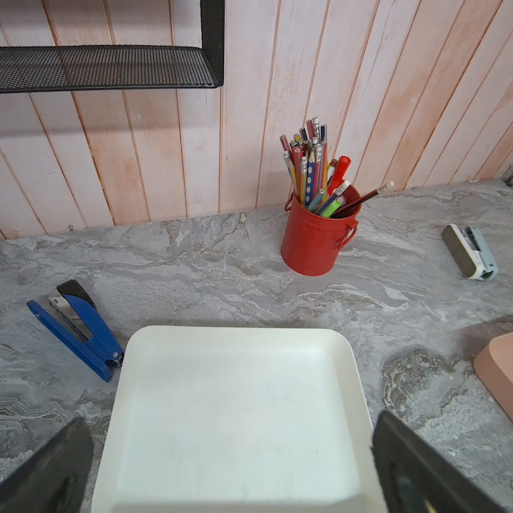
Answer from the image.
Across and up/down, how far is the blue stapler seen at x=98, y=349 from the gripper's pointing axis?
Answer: The gripper should go 16cm to the left and 15cm down.
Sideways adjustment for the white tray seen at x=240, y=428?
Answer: Estimate: 1cm to the right.
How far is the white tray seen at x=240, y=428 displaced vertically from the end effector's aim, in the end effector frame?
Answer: The white tray seen at x=240, y=428 is 21cm down.
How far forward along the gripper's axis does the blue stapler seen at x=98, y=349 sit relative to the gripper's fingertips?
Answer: 20cm along the approach axis.
